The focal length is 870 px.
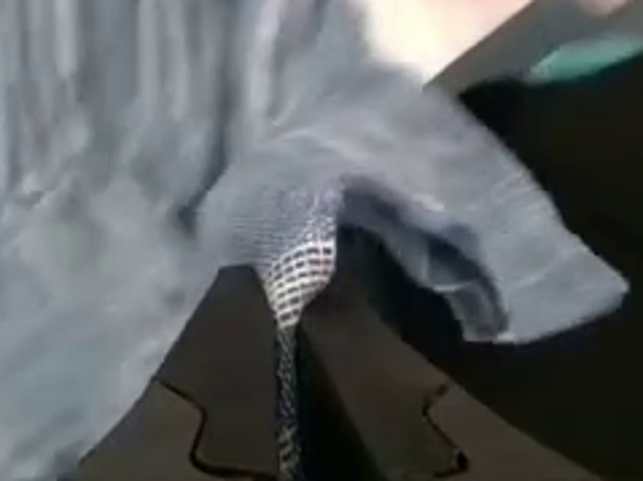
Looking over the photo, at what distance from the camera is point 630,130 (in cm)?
39.4

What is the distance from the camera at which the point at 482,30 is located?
0.486m

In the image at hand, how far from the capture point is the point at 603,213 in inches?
15.26

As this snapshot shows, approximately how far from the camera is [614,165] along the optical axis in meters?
0.391

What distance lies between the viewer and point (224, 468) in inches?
2.42

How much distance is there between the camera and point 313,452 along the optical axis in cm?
8.8

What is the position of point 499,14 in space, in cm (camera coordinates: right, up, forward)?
(9.5, 12.4, 48.8)

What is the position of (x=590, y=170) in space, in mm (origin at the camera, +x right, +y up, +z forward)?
(113, 31, 392)

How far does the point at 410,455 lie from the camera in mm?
66

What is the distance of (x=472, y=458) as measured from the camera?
66mm

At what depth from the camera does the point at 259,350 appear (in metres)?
0.081
